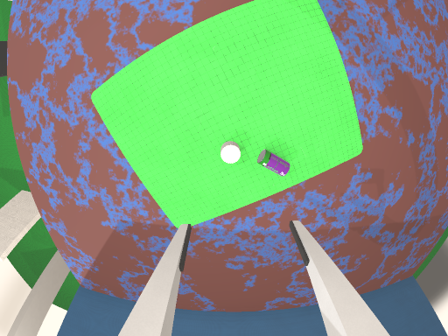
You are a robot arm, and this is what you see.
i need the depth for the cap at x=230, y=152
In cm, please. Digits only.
31.5

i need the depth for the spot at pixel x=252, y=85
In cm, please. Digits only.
28.9

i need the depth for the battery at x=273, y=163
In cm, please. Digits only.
31.6

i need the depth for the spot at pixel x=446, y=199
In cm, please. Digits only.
41.3

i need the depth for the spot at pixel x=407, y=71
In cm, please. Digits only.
26.0

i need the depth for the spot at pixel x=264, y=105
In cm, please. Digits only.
30.2

